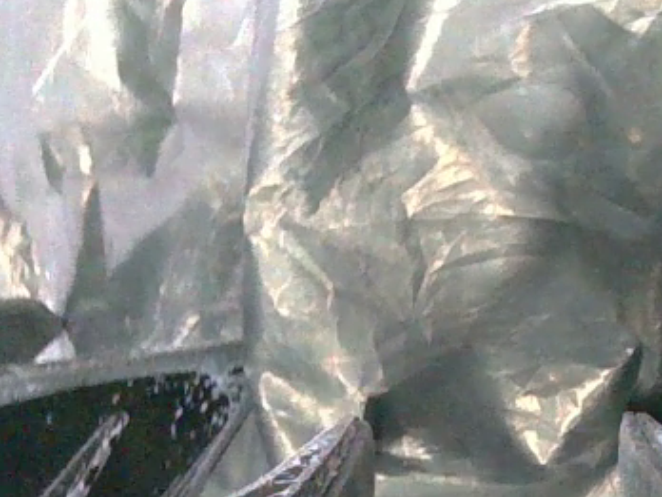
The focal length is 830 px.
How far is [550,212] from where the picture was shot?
0.14 m

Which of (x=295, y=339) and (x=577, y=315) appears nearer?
(x=577, y=315)

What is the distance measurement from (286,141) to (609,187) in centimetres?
6.7

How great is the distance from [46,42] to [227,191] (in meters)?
0.07

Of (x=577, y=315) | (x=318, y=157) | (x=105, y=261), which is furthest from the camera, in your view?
(x=105, y=261)

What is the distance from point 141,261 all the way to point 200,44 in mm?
57

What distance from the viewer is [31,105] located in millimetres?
245

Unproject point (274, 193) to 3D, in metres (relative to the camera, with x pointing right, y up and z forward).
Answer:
(-0.010, 0.011, 0.175)

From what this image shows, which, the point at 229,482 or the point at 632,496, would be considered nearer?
the point at 632,496

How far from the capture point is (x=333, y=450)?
121 millimetres

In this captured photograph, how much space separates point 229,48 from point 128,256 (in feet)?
0.20

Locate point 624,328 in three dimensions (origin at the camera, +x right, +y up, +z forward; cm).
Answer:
(5.3, -1.4, 14.3)

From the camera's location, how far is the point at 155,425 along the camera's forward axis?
0.545 feet

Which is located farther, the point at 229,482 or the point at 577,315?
the point at 229,482

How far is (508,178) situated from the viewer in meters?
0.14

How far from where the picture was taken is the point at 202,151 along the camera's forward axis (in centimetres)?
20.8

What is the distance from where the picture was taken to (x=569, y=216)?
0.14 metres

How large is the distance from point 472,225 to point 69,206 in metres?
0.13

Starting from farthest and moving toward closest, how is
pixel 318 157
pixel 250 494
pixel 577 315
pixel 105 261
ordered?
pixel 105 261 > pixel 318 157 > pixel 577 315 > pixel 250 494

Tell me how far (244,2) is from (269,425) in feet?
0.31

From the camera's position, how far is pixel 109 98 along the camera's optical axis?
22.5 cm

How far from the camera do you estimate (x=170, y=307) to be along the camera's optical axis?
0.22 meters

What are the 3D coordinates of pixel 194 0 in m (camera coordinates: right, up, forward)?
(-0.029, 0.056, 0.205)
